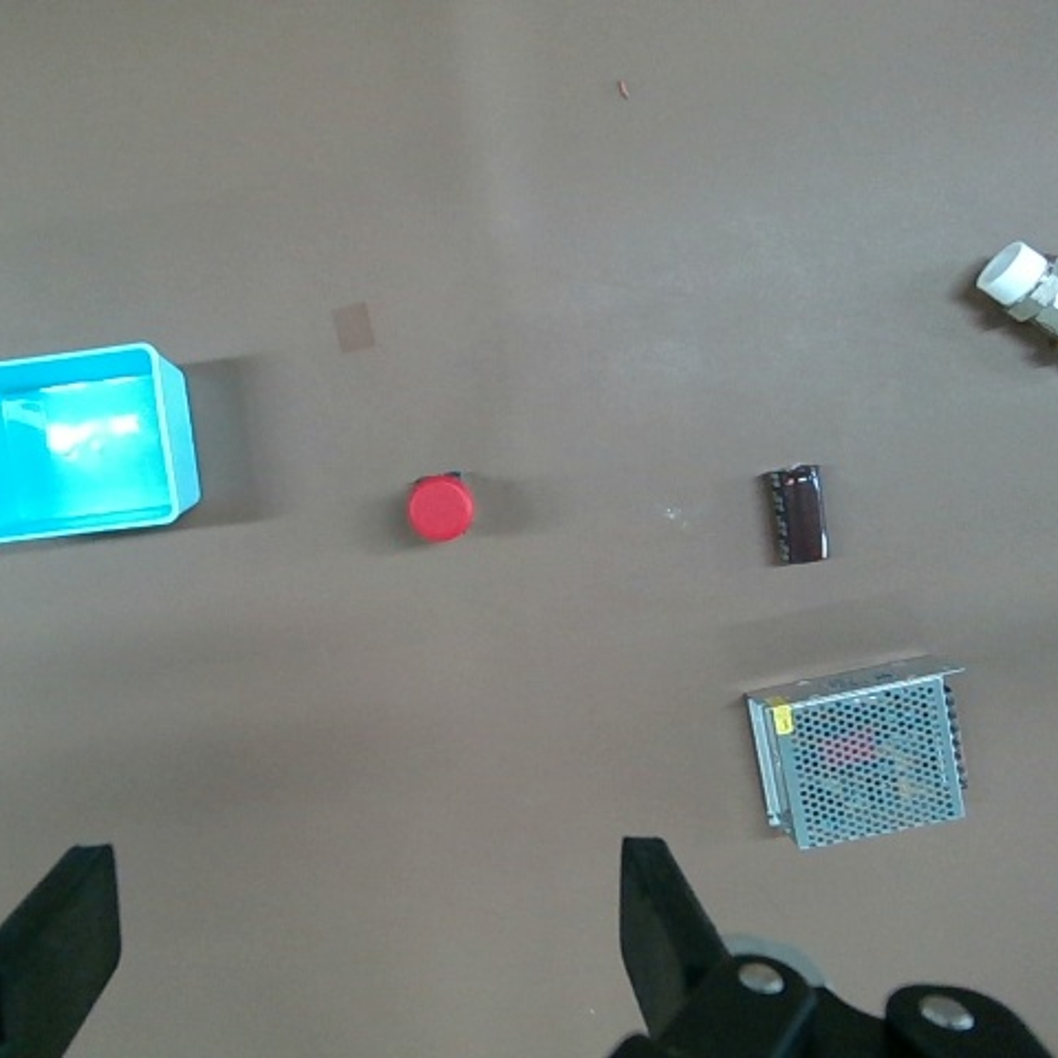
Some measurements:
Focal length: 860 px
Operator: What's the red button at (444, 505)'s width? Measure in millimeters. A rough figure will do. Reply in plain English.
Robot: Edge to edge, the red button at (444, 505) spans 38mm.
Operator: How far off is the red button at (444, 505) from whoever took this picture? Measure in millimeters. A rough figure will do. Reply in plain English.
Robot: As far as I can tell, the red button at (444, 505) is 505mm from the camera.
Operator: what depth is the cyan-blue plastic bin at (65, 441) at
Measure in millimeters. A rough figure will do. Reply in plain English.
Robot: The distance between the lens and the cyan-blue plastic bin at (65, 441) is 583mm.
